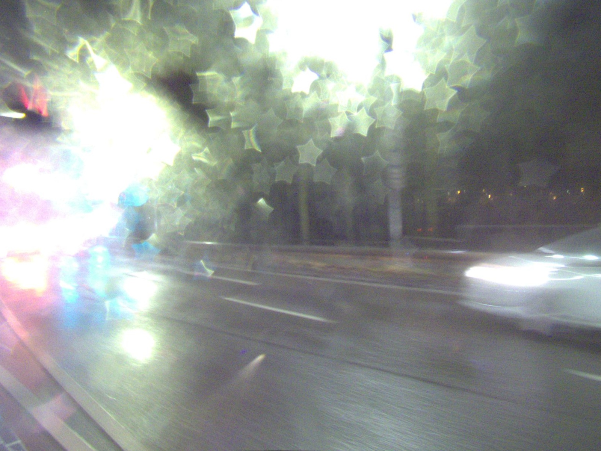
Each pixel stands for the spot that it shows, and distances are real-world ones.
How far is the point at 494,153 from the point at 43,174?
127ft

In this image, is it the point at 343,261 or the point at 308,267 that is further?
the point at 343,261

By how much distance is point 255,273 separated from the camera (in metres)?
11.8

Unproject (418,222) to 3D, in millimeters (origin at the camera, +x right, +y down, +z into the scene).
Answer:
(5776, -146, 18785)

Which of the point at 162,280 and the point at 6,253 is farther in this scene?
the point at 6,253

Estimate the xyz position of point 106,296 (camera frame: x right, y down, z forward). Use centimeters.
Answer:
(-2003, 718, 3778)

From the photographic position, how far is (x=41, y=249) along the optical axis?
22.1 meters

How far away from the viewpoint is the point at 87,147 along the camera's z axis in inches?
1179

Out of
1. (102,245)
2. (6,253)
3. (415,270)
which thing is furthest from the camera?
(102,245)

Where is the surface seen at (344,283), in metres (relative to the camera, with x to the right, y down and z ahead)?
(1.12, 1.44, 9.68)

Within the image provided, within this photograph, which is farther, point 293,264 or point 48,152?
point 48,152

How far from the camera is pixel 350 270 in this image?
409 inches

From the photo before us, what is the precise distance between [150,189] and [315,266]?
26966 mm

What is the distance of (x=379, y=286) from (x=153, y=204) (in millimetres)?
29846

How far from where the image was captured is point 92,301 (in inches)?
1469

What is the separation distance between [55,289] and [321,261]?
23.9 ft

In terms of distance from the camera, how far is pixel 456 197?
517 inches

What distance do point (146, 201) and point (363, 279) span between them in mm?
28199

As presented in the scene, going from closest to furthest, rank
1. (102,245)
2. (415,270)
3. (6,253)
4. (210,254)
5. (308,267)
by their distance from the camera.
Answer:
(415,270) < (308,267) < (210,254) < (6,253) < (102,245)

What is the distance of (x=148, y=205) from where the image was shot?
32663 mm

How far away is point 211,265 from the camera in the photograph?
47.7ft

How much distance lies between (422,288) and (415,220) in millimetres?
11185

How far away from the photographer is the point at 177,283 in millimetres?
9676
